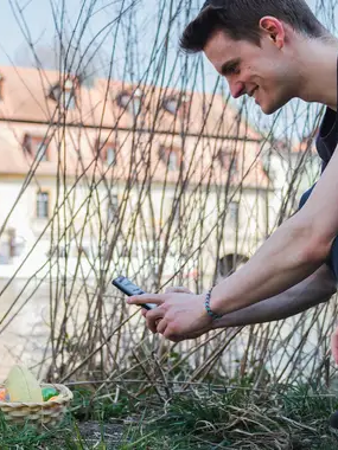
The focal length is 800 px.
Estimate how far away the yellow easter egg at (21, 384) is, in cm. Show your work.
Endpoints: (4, 387), (41, 387)
Real size: about 9.3 cm
Apparent size = 41 - 4 = 37 px
Distance = focal length * real size / apparent size = 800 * 9.3 / 37 = 201.1 cm
